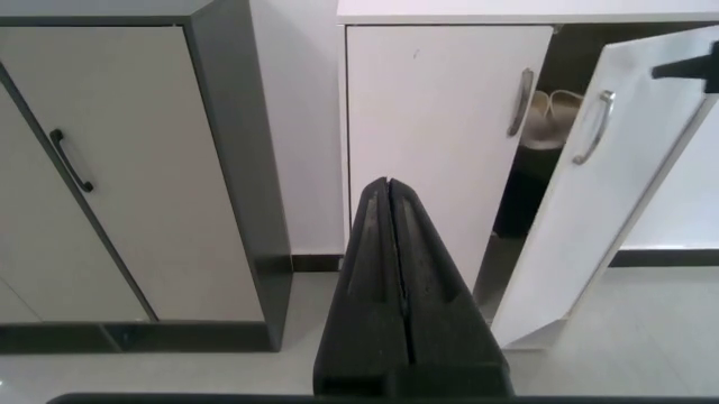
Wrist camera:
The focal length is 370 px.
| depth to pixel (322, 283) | 1.06 metres. |
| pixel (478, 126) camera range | 0.50 metres. |
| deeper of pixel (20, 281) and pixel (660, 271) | Pixel (660, 271). |
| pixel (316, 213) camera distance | 0.96 metres. |
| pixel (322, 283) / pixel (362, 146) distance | 0.62 metres. |
